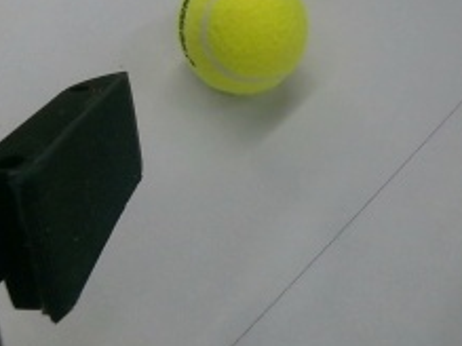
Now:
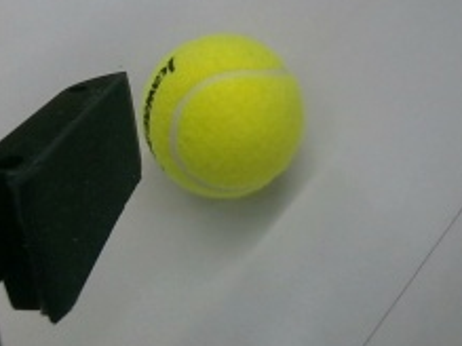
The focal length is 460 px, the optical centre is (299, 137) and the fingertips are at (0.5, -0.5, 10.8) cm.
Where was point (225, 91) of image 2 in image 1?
out of view
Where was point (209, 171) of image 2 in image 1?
[231, 56]
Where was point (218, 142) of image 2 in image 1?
[239, 30]
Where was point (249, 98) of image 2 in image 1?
out of view
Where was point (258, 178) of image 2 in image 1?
[270, 69]
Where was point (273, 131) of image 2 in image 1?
[282, 28]
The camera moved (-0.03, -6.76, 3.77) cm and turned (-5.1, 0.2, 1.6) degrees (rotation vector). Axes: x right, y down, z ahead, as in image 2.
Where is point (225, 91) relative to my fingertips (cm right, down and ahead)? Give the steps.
Match in image 1: out of view, so can't triangulate
Estimated depth ~ 16.3 cm
Right of the camera = (x - centre x) * depth / focal length = (225 - 299) * 16.3 / 460 = -2.6 cm
Down from the camera = (y - centre y) * depth / focal length = (91 - 137) * 16.3 / 460 = -1.6 cm
Offset = (right, down, depth) - fingertips = (-2.6, -1.6, 16.3) - (0.5, -0.5, 10.8) = (-3.1, -1.1, 5.5) cm
Between the fingers? no
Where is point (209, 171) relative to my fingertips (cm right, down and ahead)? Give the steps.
Match in image 1: (231, 56)
Lens distortion: small
Without the rotation = (231, 56) rotated by (5.1, -0.2, -1.6) degrees = (225, 15)
Shift in y = 15 - 171 = -156 px
Pixels from centre = 15 - 137 = -122 px
Depth = (focal length * move down - pixels from centre * move ahead) / shift = (460 * (-6.76) - (-122) * 3.77) / (-156) = (-3109.6 - (-459.94)) / (-156) = -2649.66 / (-156) = 17.0 cm
Right of the camera = (x - centre x) * depth / focal length = (209 - 299) * 17.0 / 460 = -3.3 cm
Down from the camera = (y - centre y) * depth / focal length = (171 - 137) * 17.0 / 460 = 1.3 cm
Offset = (right, down, depth) - fingertips = (-3.3, 1.3, 17.0) - (0.5, -0.5, 10.8) = (-3.8, 1.8, 6.2) cm
Between the fingers? no
